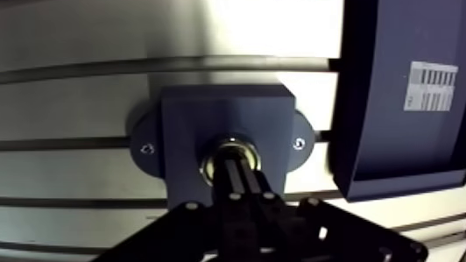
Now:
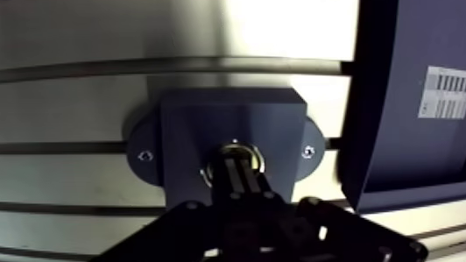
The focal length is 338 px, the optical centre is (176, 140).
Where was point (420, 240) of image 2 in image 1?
[411, 232]
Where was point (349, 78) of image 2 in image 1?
[336, 74]
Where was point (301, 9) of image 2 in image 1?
[289, 11]
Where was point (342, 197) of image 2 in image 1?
[335, 188]
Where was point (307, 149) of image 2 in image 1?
[298, 141]
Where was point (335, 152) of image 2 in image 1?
[325, 145]
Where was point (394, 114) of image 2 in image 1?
[380, 107]
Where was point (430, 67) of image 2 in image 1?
[413, 62]
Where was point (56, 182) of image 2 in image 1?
[63, 177]
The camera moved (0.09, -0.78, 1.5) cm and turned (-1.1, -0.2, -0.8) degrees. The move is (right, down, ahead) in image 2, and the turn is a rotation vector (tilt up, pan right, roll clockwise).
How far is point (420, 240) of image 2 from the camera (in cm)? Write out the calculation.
Match in image 1: (411, 232)
Lens distortion: too large to triangulate
Depth by eye ≈ 24.9 cm
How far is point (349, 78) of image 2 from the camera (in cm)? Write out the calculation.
Match in image 1: (336, 74)
Lens distortion: too large to triangulate
Depth by eye ≈ 17.9 cm
